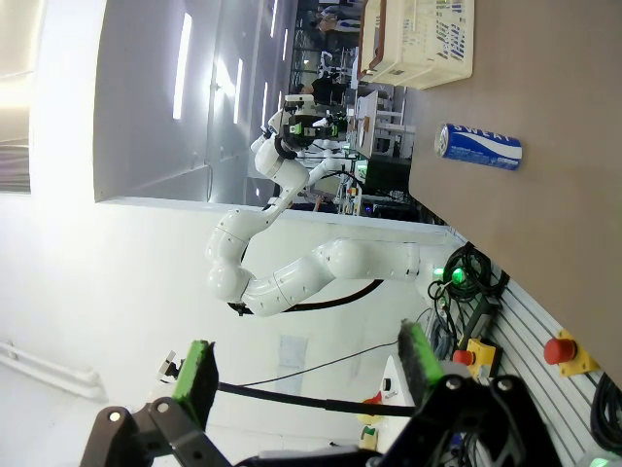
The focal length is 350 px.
Input: Work out how far the Shopping basket at x=423, y=44 is from the camera's viewpoint.
Output: 0.61 metres
Input: distance from camera to the spot at x=575, y=201?
Output: 0.33 metres
Input: How much more remote from the camera is the spot at x=356, y=194 than the blue can at x=478, y=146?
Output: 2.55 metres
Input: What's the spatial distance between the spot at x=180, y=326 and the Shopping basket at x=423, y=44?
Output: 2.07 metres
Input: Which is at less depth: the spot at x=546, y=146 or the spot at x=258, y=333?
Output: the spot at x=546, y=146
Input: Estimate depth: the spot at x=79, y=415.
Output: 2.10 metres
Input: Along the viewing direction, how far away is the spot at x=363, y=372?
Output: 2.22 metres
Input: camera to the spot at x=180, y=326 distance pls
Output: 2.10 metres
